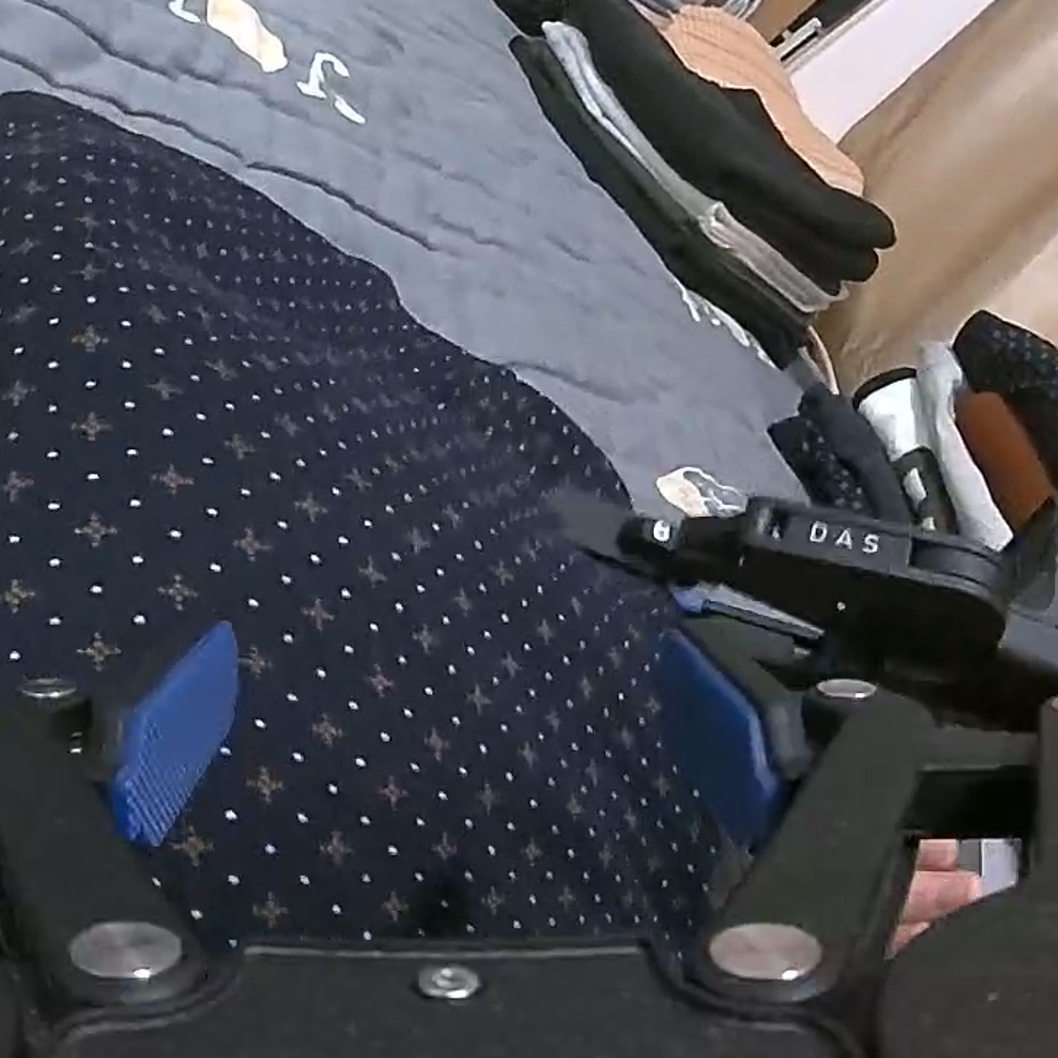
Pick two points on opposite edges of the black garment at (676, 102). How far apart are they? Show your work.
Actual size ≈ 39.5 cm
Edge pixels: (568, 8), (872, 272)
Size in the image = √((872 - 568)² + (272 - 8)²) = 403 px
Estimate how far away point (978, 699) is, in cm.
27.9
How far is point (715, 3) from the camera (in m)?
2.04
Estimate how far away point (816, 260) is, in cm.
97.3
